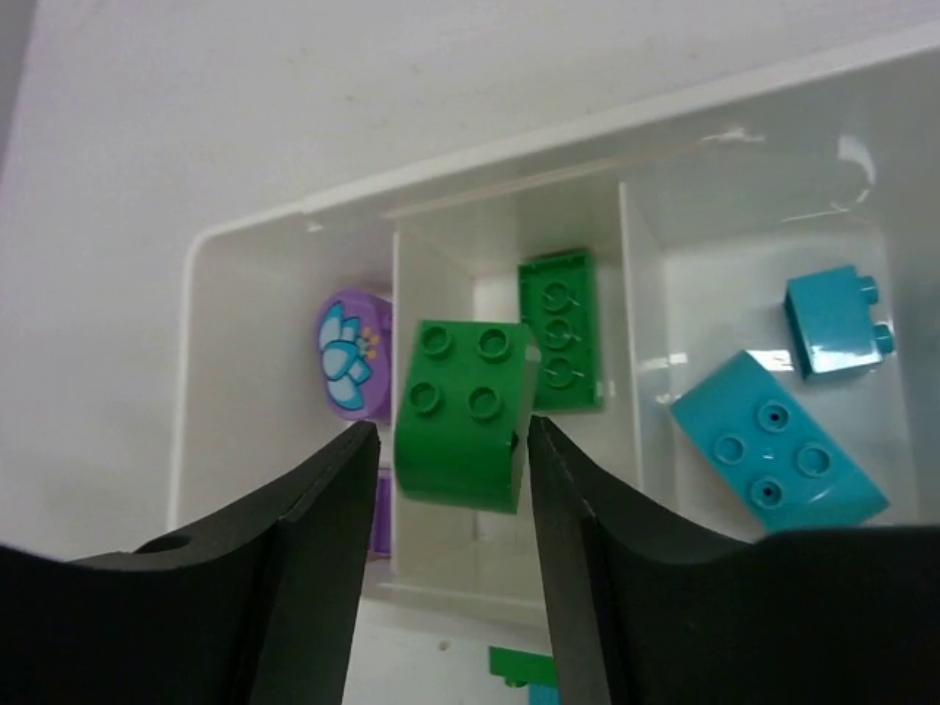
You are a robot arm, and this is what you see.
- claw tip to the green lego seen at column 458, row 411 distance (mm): 6
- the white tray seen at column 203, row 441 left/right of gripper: left
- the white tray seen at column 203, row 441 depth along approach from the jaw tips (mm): 43
